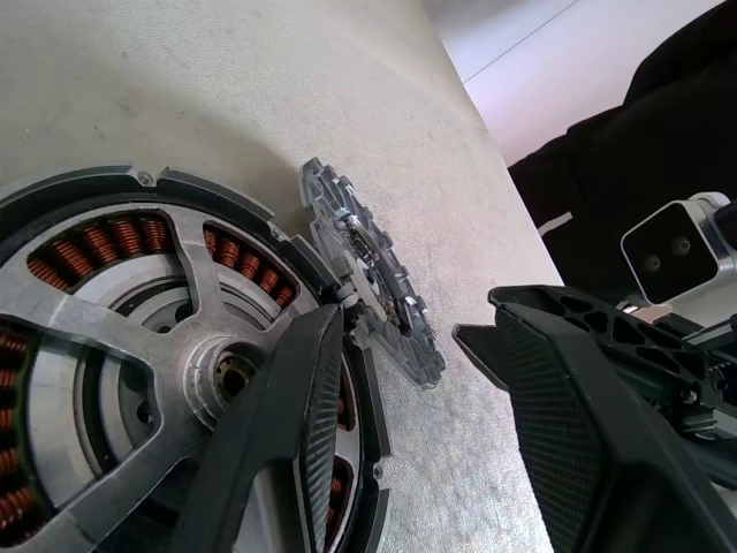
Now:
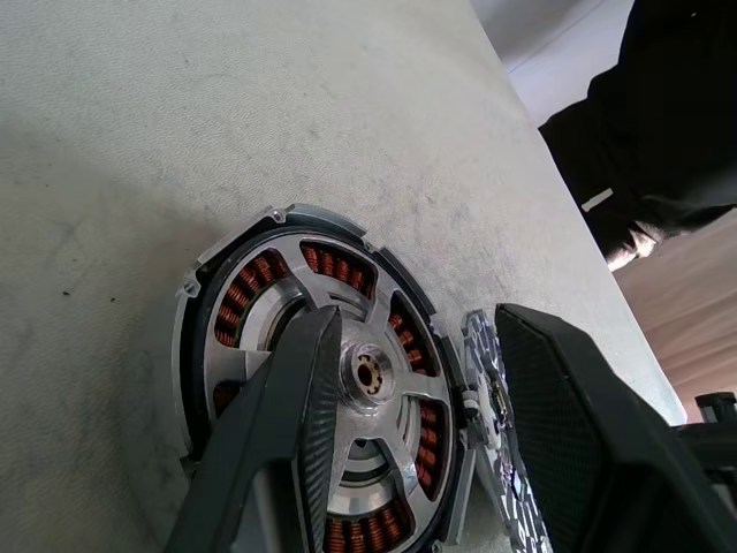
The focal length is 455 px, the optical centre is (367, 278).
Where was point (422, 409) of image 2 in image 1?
hidden
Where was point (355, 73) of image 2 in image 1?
[272, 63]
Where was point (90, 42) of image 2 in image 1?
out of view
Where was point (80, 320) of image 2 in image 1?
out of view
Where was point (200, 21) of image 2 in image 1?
out of view
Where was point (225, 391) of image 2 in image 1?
on the gripper
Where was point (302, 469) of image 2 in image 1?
on the gripper
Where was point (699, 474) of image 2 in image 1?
on the gripper
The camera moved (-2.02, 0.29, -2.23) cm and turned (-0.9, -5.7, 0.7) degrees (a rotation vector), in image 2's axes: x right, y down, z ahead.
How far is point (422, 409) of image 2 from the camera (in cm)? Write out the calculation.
Match in image 1: hidden, so can't triangulate
Depth ≈ 13.9 cm
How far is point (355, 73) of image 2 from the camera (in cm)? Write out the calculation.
Match in image 1: (272, 63)
Lens distortion: small
Without the rotation = (272, 63) rotated by (0.9, 5.7, -0.7) degrees = (315, 59)
Parallax in x = 315 - 355 = -40 px
Pixels from centre = 315 - 367 = -52 px
Depth = (focal length × move right - pixels from centre × move ahead) / parallax = (455 × (-2.02) - (-52) × (-2.23)) / (-40) = (-919.1 - 115.96) / (-40) = -1035.06 / (-40) = 25.9 cm
